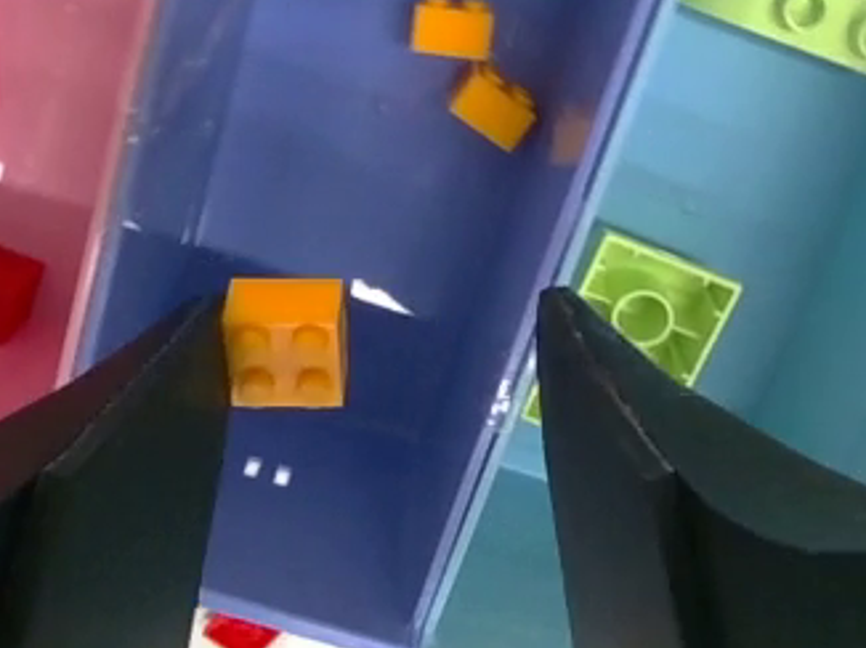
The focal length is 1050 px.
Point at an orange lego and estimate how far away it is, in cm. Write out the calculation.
Location: (280, 341)
Endpoints: (284, 280), (284, 407)
Size in the image = 407 - 280 = 127 px
Physical size ≈ 1.8 cm
Depth = focal length × physical size / size in the image = 1050 × 1.8 / 127 = 14.9 cm
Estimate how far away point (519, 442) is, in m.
0.259
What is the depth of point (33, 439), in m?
0.092
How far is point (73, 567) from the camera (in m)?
0.082
